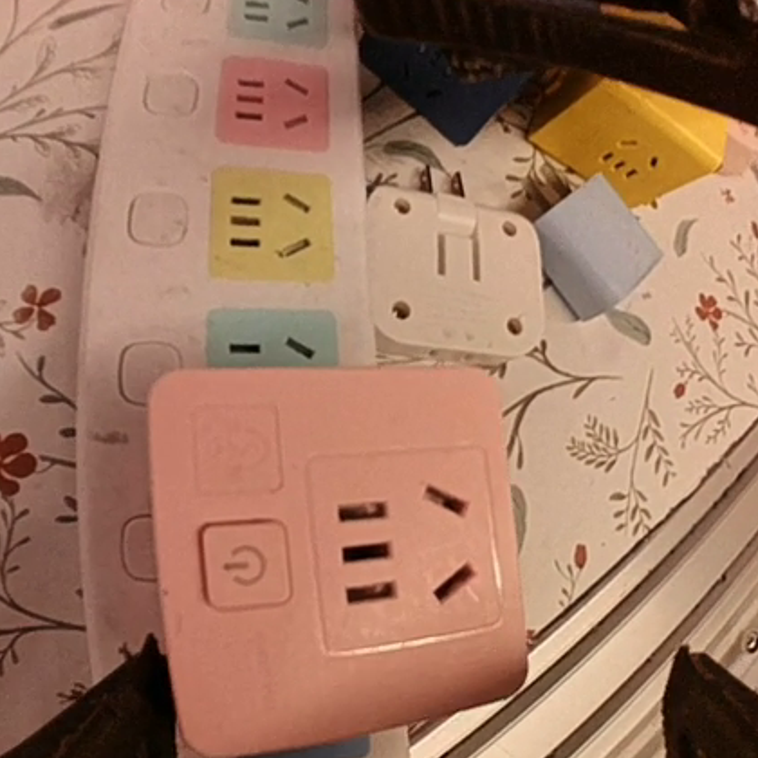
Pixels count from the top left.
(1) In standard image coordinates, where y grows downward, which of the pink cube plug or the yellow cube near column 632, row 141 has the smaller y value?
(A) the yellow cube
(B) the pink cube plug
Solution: A
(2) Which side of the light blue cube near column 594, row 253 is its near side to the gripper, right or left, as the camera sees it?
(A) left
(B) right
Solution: A
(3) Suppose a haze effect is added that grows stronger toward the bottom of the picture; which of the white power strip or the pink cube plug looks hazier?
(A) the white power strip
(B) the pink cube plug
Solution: B
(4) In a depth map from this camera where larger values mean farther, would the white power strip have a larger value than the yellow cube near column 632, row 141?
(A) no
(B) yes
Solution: A
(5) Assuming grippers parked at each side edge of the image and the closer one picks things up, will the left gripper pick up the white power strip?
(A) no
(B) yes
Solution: B
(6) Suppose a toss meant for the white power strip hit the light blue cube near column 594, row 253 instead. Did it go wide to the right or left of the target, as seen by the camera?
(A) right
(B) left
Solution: A
